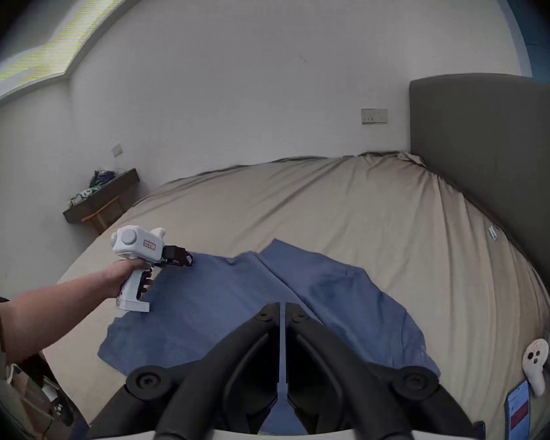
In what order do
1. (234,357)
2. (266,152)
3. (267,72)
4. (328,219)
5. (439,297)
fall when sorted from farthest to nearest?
(266,152) → (267,72) → (328,219) → (439,297) → (234,357)

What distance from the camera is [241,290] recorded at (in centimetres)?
38.1

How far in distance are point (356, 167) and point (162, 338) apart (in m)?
1.03

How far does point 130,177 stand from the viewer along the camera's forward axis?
1.40 metres

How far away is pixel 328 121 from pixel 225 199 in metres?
0.78

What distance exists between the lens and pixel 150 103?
109.7 cm

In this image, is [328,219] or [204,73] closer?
[328,219]

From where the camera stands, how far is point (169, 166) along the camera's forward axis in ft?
4.56

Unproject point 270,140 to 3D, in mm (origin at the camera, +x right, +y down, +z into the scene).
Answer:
(-35, -524, 1172)

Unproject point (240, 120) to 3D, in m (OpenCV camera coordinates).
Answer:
(-0.232, -0.658, 1.123)

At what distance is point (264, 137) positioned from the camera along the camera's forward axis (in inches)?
46.01

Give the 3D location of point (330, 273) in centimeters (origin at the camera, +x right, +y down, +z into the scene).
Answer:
(11.5, 11.1, 36.9)

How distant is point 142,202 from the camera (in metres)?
1.16

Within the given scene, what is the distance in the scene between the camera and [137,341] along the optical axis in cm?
28.0

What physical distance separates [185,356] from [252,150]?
1.21m

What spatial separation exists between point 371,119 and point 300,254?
1037mm

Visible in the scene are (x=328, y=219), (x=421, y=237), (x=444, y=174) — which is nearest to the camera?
(x=421, y=237)

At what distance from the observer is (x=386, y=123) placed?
3.146ft

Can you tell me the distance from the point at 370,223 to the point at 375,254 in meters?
0.13

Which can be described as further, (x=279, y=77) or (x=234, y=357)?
(x=279, y=77)

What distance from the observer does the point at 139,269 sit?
35.1cm

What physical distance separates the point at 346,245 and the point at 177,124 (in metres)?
1.41

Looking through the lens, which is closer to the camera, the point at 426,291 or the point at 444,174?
the point at 426,291
